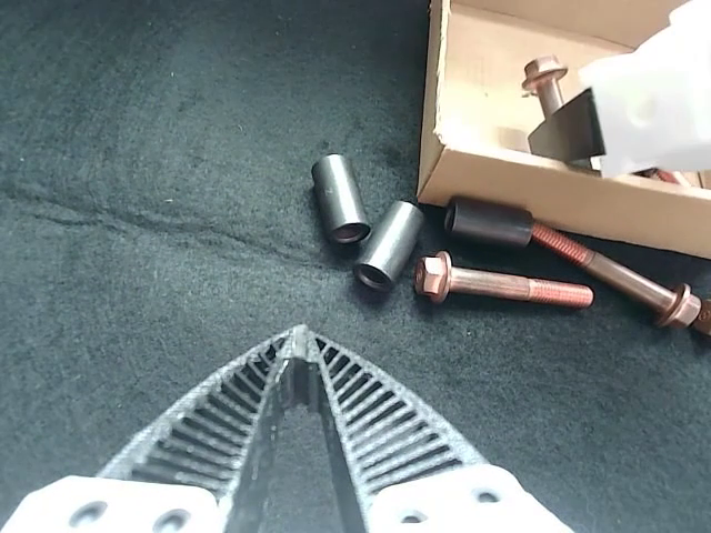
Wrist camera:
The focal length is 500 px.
What's the range from the camera to the spot at <190, 301>? No need to be exact.
Approx. 0.18 metres.
Give me the depth of the sleeve located at <489, 222>. No need to be exact.
Approx. 0.20 metres.
Which sits closer to the camera, the spot at <530, 69> or the bare bolt located at <502, 284>, in this frame?
The bare bolt located at <502, 284>.
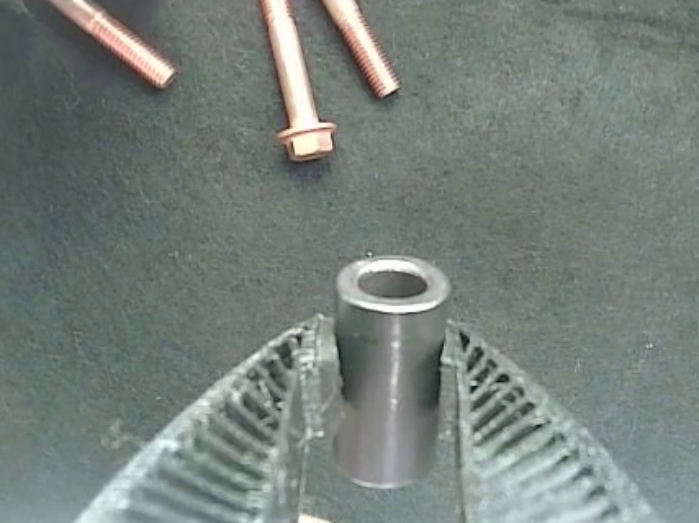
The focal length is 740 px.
What's the range from the camera to the upright dark sleeve located at <392, 389>? No need to be exact.
Approx. 0.13 metres.
Give me the depth of the spot at <516, 316>. No need to be exact.
Approx. 0.27 metres.
Which sits closer to the camera, the spot at <282, 499> or the spot at <338, 26>, in this frame?
The spot at <282, 499>.
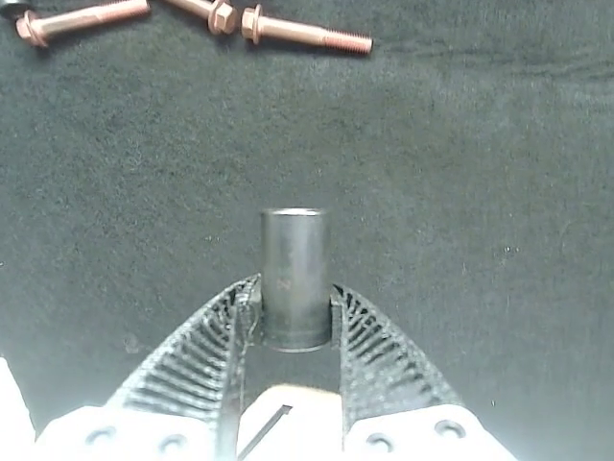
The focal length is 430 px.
What's the range from the camera to the dark sleeve located at <294, 249>? No need to be exact.
Approx. 0.11 metres.
Give me the depth of the spot at <11, 270>. No need to be exact.
Approx. 0.26 metres.
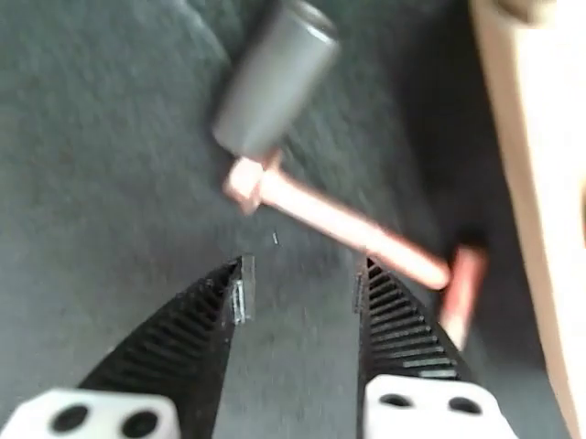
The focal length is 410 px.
What's the range from the camera to the copper bolt located at <330, 220>? No need to be exact.
Approx. 0.12 metres.
Give me the depth of the grey sleeve located at <276, 78>. No need to be exact.
Approx. 0.09 metres.
